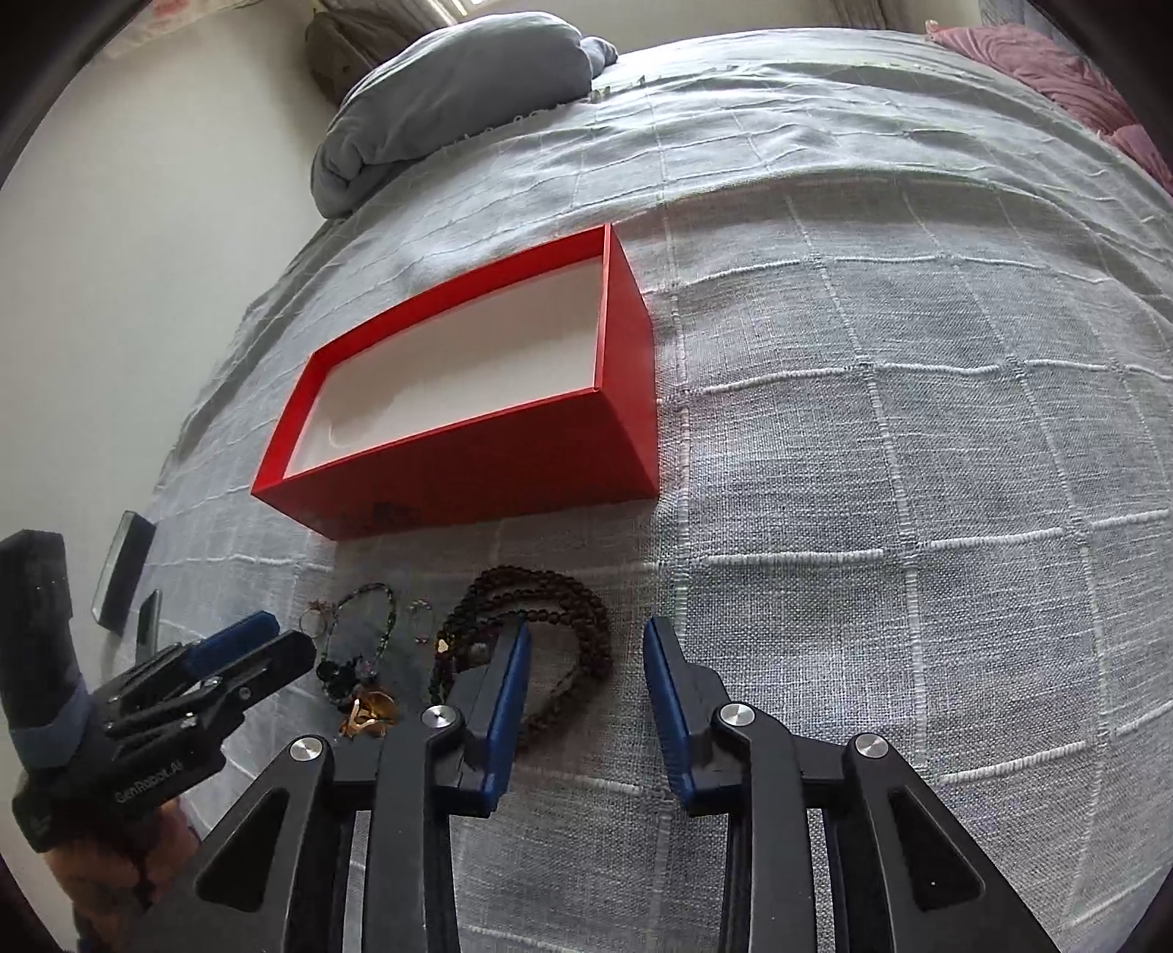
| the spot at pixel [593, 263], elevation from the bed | 41 mm |
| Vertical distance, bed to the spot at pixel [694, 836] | 0 mm |
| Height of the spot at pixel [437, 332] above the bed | 40 mm |
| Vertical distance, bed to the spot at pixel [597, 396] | 54 mm |
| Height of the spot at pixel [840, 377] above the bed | 0 mm |
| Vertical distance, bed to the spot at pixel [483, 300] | 41 mm |
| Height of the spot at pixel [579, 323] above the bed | 38 mm |
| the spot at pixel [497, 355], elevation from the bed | 37 mm |
